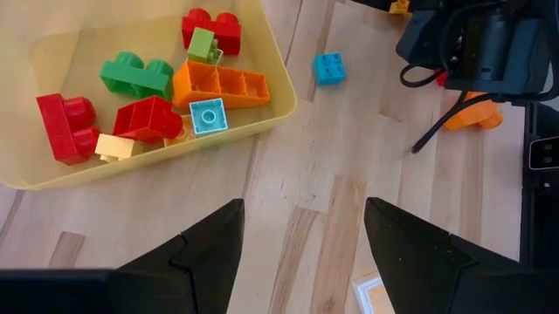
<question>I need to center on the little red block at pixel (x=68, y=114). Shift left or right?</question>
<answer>left</answer>
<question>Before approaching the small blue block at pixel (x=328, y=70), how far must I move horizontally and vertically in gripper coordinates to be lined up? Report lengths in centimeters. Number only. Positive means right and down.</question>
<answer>[4.6, -4.1]</answer>
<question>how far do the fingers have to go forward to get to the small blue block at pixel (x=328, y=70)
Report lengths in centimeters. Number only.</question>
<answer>26.4</answer>
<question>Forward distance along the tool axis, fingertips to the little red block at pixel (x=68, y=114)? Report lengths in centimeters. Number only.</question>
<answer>17.3</answer>
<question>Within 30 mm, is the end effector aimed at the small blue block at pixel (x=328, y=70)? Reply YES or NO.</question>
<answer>NO</answer>
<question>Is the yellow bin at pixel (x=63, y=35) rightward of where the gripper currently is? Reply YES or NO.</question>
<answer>NO</answer>
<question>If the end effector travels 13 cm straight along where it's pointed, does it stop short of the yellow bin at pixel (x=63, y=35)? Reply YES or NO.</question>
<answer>YES</answer>
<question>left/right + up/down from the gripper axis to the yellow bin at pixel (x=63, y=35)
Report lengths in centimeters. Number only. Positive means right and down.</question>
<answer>[-25.3, -7.9]</answer>
